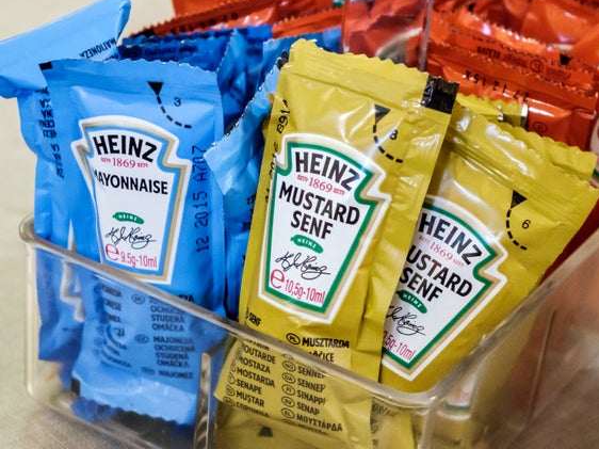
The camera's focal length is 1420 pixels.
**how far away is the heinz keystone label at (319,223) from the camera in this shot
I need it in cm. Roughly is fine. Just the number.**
37

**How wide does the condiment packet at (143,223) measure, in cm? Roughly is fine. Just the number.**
4

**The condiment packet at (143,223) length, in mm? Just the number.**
96

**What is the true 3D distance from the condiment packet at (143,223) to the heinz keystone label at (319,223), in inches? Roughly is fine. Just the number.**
2

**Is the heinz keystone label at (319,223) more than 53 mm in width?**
nope

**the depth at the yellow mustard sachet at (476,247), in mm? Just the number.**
372

